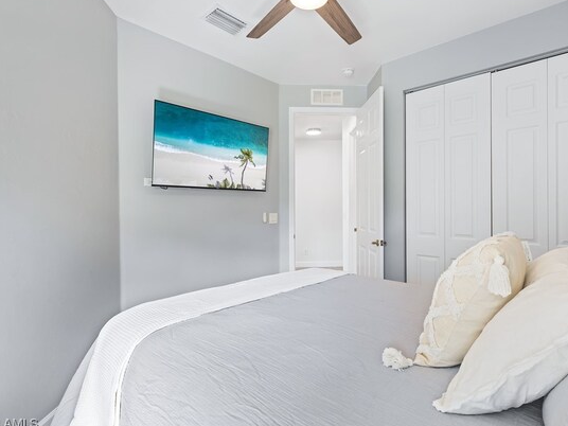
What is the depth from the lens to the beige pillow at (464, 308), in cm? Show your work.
Edge pixels: (517, 237), (414, 363)
Physical size parallel to the image plane ≈ 43.7 cm
Size in the image = √((517 - 414)² + (363 - 237)²) = 163 px
Focal length ≈ 320 px
Distance = focal length × physical size / size in the image = 320 × 43.7 / 163 = 85.8 cm
